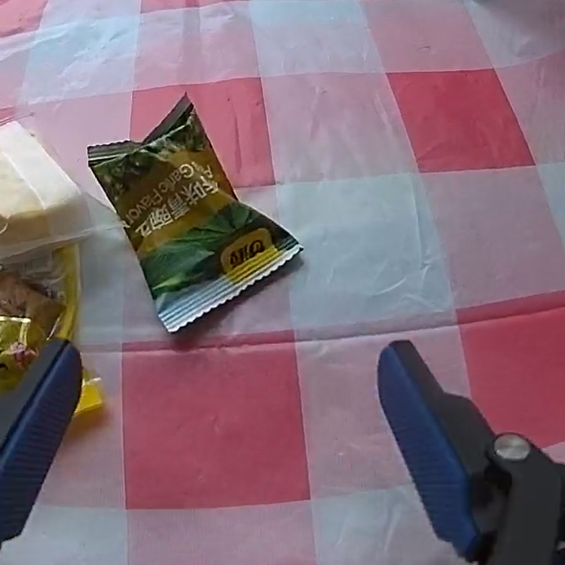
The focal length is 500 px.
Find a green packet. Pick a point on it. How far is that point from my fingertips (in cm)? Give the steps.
Where the fingertips would meet: at (235, 352), depth ≈ 12.9 cm
Green packet: at (196, 224), depth ≈ 16.2 cm
Forward = object depth − fingertip depth = 16.2 − 12.9 = 3.3 cm
Right of the fingertips ≈ -1.2 cm
Down from the fingertips ≈ -3.3 cm
Distance = √(forward² + right² + down²) = √(3.3² + (-1.2)² + (-3.3)²) = 4.8 cm
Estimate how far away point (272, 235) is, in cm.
16.7
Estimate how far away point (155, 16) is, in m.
0.236
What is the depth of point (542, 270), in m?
0.161
